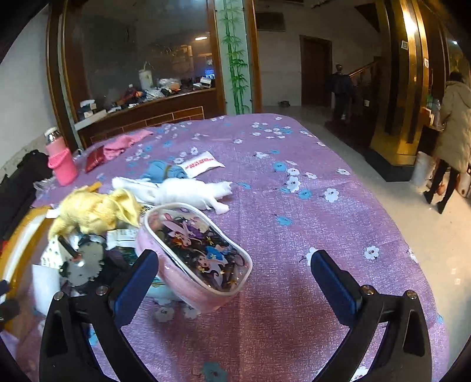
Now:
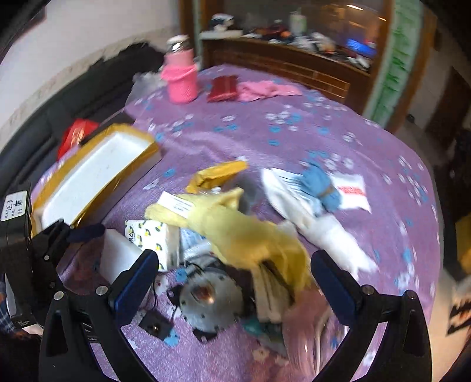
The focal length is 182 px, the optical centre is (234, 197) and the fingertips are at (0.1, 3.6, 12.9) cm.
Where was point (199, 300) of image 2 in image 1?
[76, 265]
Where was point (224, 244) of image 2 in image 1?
[82, 218]
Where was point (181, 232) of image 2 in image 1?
[69, 239]
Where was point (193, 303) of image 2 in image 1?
[74, 270]
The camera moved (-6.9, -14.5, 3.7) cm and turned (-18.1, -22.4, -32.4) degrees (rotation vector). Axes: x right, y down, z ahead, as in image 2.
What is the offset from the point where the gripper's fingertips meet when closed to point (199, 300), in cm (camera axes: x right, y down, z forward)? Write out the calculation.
Same point in image 1: (76, 265)
Lens distortion: too large to triangulate
Estimated depth ≈ 13.5 cm
Right of the camera ≈ -3.0 cm
Down from the camera ≈ 8.8 cm
Offset = (right, down, depth) − fingertips = (-3.0, 8.8, 13.5) − (0.1, 3.6, 12.9) = (-3.1, 5.2, 0.6) cm
Is that point where the fingertips would close? no
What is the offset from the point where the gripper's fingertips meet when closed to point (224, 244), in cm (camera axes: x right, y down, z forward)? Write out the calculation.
Same point in image 1: (82, 218)
Lens distortion: too large to triangulate
Estimated depth ≈ 13.5 cm
Right of the camera = (x − centre x) × depth / focal length = (224 − 234) × 13.5 / 182 = -0.7 cm
Down from the camera = (y − centre y) × depth / focal length = (244 − 197) × 13.5 / 182 = 3.5 cm
Offset = (right, down, depth) − fingertips = (-0.7, 3.5, 13.5) − (0.1, 3.6, 12.9) = (-0.8, -0.1, 0.6) cm
Is that point where the fingertips would close? maybe
